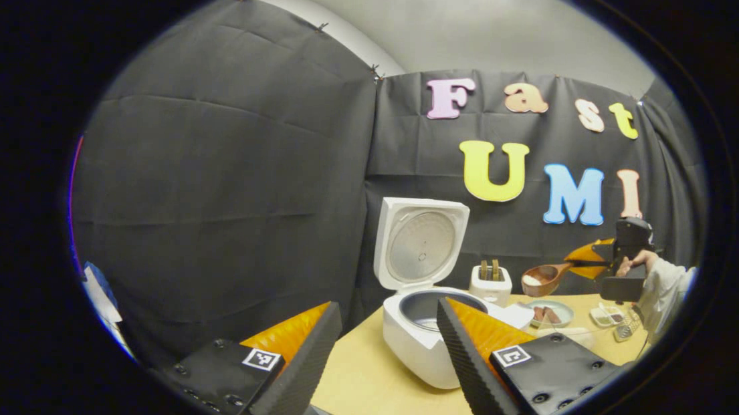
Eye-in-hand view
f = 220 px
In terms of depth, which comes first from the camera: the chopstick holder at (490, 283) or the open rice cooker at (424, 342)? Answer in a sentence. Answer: That's the open rice cooker.
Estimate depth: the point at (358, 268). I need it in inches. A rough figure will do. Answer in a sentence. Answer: The point at (358, 268) sits about 48 inches away.
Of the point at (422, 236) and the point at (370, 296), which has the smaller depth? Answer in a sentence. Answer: Pretty sure it's the point at (422, 236).
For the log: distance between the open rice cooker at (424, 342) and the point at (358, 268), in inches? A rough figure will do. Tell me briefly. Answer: Close to 37 inches.
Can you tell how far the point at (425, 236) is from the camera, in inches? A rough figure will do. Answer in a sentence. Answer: I'd estimate 21 inches.
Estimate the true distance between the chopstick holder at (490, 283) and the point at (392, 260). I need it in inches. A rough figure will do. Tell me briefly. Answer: approx 12 inches
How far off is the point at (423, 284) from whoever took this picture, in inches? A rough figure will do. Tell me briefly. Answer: 22 inches, roughly.
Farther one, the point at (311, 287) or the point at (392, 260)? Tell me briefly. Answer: The point at (311, 287).
